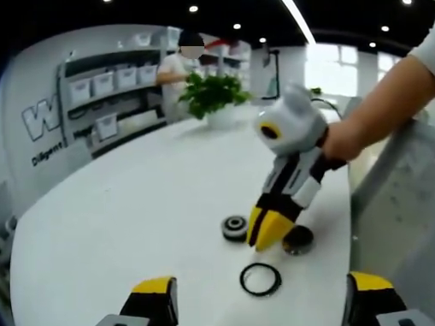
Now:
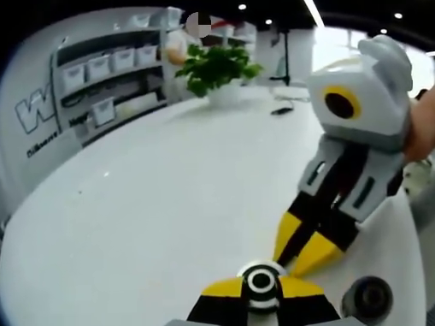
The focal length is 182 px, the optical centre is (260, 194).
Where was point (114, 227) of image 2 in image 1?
[143, 209]
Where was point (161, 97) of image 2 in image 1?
[161, 115]
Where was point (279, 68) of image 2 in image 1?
[270, 88]
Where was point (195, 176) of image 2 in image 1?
[199, 179]
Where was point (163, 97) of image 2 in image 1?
[162, 114]
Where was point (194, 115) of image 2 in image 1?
[193, 135]
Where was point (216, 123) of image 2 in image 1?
[213, 142]
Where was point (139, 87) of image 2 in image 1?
[140, 104]
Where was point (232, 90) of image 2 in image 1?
[226, 113]
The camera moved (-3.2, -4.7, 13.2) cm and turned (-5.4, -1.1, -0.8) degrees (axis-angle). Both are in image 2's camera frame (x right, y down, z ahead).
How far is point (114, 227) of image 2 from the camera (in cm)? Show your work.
Same point in image 1: (143, 209)
Lens distortion: too large to triangulate
Depth ≈ 18.5 cm
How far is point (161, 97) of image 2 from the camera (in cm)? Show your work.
Same point in image 1: (161, 115)
Lens distortion: too large to triangulate
Depth ≈ 205.0 cm
